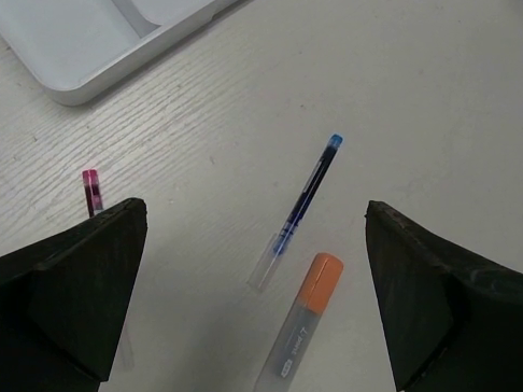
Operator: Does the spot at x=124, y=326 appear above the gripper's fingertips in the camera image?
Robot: no
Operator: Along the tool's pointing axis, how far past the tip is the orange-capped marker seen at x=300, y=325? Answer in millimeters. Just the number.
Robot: 28
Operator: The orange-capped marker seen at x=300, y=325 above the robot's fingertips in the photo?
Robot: no
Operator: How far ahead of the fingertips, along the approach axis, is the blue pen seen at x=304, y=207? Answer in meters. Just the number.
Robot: 0.108
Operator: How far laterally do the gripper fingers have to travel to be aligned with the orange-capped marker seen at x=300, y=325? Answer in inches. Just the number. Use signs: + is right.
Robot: 1.2
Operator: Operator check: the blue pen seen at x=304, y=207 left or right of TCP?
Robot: right
